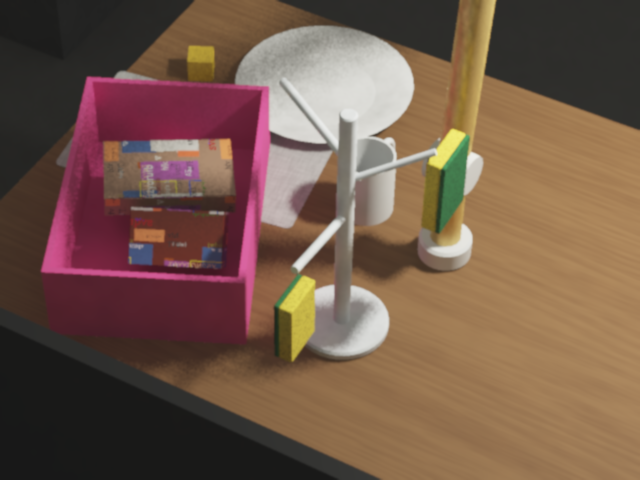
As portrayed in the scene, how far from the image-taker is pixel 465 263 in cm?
237.4

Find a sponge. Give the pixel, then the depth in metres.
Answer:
(445, 181), 2.099 metres

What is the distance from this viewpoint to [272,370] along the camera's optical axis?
88.32 inches

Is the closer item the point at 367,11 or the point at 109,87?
the point at 109,87

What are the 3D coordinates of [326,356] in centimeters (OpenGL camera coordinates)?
(0.9, -15.2, -225.4)

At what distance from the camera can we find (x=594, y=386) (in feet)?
7.323

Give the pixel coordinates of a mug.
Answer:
(376, 187)

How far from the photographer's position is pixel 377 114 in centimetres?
257.4

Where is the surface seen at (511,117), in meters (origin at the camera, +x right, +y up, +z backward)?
(0.288, 0.184, -2.590)

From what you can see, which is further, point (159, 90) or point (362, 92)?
point (362, 92)

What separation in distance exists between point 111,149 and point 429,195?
0.513 metres

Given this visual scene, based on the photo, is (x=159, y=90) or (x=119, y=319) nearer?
(x=119, y=319)

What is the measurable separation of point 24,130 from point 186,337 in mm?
1366

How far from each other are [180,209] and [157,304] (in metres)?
0.177

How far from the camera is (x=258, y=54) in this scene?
2655 mm

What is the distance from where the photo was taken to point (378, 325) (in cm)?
228.1

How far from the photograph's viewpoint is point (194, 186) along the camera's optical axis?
2.352 m

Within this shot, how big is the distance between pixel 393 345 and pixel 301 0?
1.694 meters

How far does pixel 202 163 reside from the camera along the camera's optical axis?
2.389m
